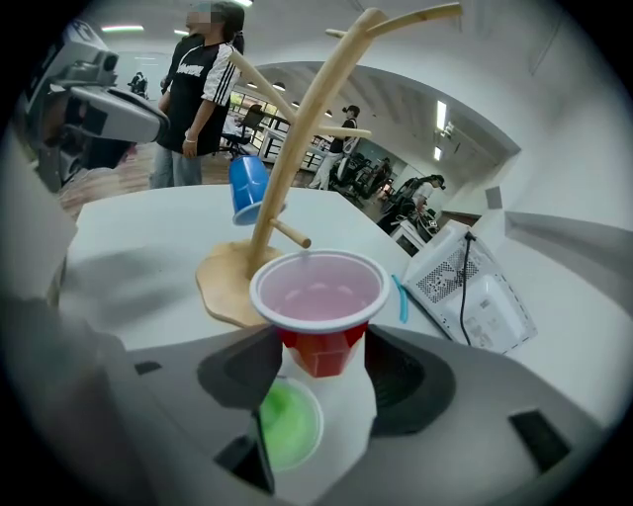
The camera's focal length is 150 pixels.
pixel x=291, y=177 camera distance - 0.124 meters.
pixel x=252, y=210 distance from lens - 0.156 meters.
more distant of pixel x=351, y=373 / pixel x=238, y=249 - Pixel x=238, y=249.
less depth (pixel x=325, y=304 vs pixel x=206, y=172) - Pixel x=325, y=304.
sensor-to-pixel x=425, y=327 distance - 0.345 meters.
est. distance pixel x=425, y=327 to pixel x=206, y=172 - 2.767 meters.
